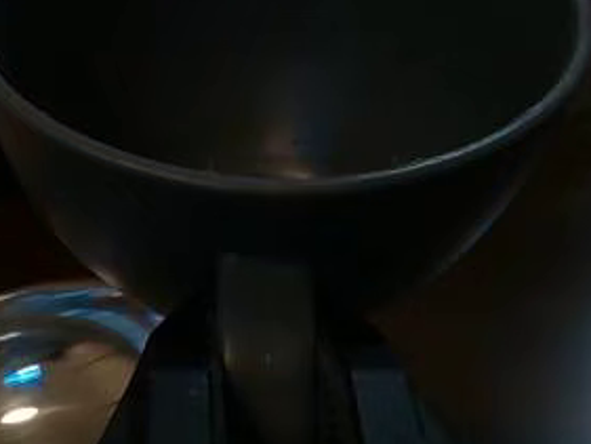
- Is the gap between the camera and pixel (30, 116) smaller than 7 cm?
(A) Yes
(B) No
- B
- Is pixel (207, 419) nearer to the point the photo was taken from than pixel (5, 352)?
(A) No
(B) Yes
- B
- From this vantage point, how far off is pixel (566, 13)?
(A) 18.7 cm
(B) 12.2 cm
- B
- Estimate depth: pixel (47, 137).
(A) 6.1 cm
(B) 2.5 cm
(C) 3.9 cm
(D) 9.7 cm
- D
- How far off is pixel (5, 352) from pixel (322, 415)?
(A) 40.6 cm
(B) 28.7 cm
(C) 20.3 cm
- B
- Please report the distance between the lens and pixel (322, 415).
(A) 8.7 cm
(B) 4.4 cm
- A
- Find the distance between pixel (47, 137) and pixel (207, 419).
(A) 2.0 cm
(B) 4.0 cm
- B
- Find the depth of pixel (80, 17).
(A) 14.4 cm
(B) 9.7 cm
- A
